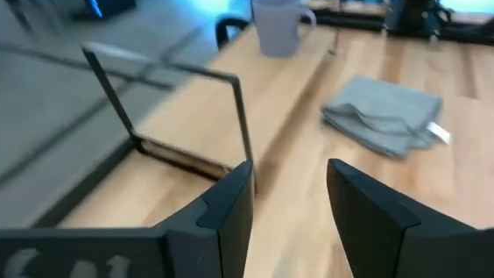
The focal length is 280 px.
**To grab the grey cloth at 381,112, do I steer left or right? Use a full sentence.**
Relative to the gripper, the grey cloth at 381,112 is on the right.

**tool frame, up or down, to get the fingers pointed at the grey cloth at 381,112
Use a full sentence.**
In the tool frame, pointing straight at the grey cloth at 381,112 requires the gripper to move down.

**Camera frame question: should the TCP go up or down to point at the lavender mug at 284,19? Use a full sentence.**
Per the wrist feed, pointing the jaws at the lavender mug at 284,19 needs a move up.

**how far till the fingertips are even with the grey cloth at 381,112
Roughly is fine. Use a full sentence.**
The axial distance from the jaws to the grey cloth at 381,112 is 33 centimetres.

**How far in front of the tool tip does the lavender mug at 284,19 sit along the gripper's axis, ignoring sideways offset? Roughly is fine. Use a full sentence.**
The fingertips would draw level with the lavender mug at 284,19 after a forward move of 42 centimetres.

